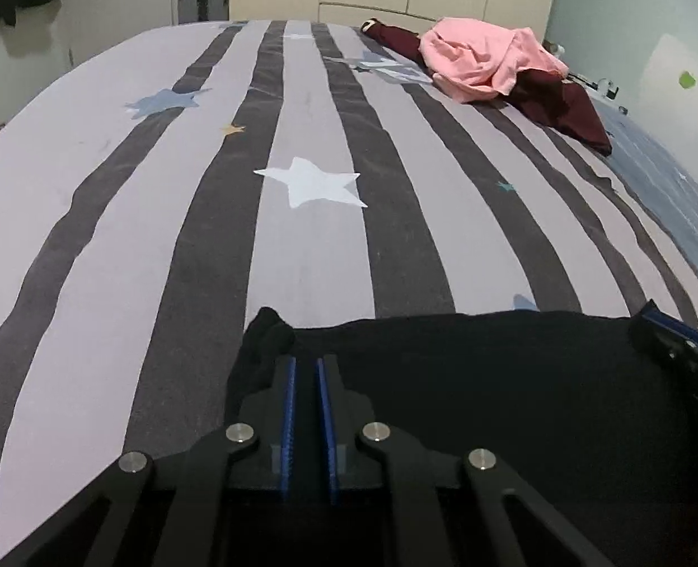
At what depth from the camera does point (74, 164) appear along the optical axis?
0.21 metres

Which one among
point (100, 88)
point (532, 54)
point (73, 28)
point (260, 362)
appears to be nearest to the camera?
point (260, 362)

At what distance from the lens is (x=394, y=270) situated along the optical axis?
6.93 inches

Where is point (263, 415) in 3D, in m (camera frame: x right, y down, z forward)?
(-0.022, 0.036, 0.086)

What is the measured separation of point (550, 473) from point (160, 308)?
0.649 ft

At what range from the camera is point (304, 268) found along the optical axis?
16.8 centimetres

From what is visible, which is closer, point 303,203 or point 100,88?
point 303,203

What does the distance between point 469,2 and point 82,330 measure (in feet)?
5.97

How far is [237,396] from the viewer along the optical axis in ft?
0.39

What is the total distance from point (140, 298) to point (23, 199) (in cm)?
17.4

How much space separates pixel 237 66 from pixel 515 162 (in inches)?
14.91

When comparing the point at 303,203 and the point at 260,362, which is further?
the point at 303,203

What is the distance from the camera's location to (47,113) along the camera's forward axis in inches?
10.99

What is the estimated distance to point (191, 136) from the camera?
244 millimetres

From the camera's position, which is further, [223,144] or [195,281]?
[223,144]

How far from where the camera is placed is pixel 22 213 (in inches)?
6.38

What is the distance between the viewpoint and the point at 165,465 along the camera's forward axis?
2.52 inches

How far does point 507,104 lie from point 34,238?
607mm

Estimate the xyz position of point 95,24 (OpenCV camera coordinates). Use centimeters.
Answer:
(-149.1, -162.1, 120.8)

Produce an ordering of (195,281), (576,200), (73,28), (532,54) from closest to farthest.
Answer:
(195,281) → (576,200) → (532,54) → (73,28)

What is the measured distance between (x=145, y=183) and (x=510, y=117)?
1.507 feet

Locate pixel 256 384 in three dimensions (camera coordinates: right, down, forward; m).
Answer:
(-0.033, 0.038, 0.120)

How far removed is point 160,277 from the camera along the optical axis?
0.490ft
